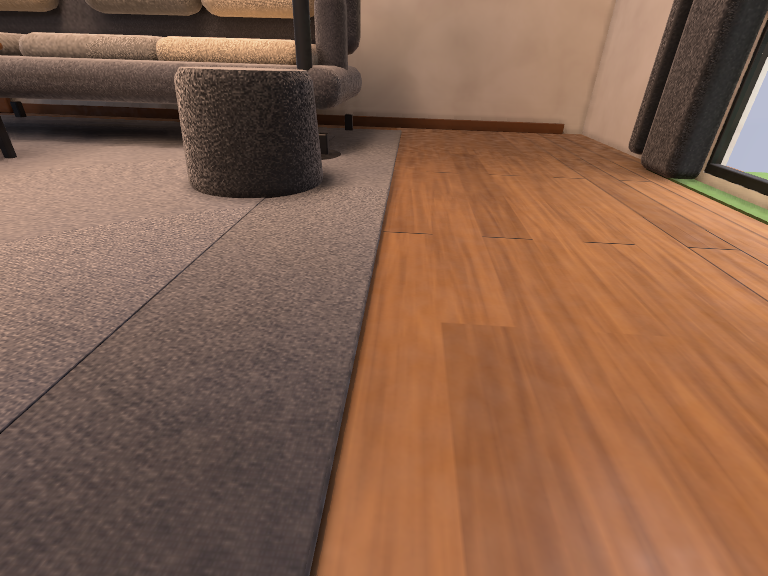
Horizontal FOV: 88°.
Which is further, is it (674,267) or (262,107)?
(262,107)

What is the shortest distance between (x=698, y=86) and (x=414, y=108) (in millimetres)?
1778

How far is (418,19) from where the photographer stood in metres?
2.671

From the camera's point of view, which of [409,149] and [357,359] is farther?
[409,149]

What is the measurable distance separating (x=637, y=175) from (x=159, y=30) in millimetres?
2703

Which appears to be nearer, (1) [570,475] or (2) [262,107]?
(1) [570,475]

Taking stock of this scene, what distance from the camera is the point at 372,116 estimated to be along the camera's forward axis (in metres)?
2.971

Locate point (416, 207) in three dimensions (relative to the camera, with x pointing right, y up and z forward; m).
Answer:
(0.109, 0.270, 1.335)

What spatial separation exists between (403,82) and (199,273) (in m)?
2.541

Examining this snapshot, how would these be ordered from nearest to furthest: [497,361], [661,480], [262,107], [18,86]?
[661,480]
[497,361]
[262,107]
[18,86]

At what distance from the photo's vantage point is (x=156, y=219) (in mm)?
1105

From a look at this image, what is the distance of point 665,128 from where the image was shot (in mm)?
1771

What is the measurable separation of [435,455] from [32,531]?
415 millimetres

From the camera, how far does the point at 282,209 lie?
3.995ft

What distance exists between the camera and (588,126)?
2841mm

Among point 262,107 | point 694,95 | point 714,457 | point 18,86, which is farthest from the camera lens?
point 18,86

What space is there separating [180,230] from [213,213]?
142mm

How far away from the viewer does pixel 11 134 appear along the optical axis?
2.175m

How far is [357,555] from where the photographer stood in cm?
38.8

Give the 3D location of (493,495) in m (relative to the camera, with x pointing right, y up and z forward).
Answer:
(0.123, -0.233, 0.446)

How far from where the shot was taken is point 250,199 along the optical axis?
1.286 m

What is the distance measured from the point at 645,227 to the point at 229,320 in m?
1.224

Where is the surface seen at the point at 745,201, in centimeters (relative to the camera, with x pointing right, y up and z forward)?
(133.8, 32.0, 147.2)
